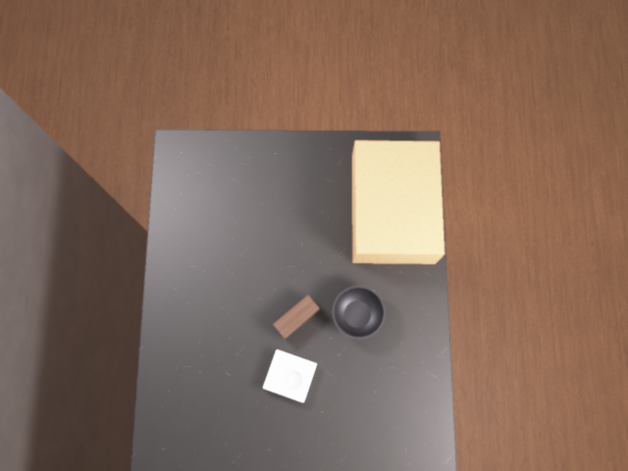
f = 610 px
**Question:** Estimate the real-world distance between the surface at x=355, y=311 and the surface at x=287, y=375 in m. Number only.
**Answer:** 0.165

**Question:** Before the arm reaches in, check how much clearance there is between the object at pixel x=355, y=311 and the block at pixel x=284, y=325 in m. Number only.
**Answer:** 0.024

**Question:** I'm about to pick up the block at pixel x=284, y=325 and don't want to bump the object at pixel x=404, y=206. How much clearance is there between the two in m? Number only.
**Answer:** 0.104

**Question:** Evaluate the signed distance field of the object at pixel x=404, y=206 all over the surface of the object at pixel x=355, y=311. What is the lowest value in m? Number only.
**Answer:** 0.048

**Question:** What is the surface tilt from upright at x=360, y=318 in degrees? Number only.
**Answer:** 90

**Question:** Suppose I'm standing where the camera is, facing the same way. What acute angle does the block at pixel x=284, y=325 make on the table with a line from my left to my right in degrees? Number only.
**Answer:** 40

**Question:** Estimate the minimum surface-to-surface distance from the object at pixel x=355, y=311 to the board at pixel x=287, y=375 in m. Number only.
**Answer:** 0.071

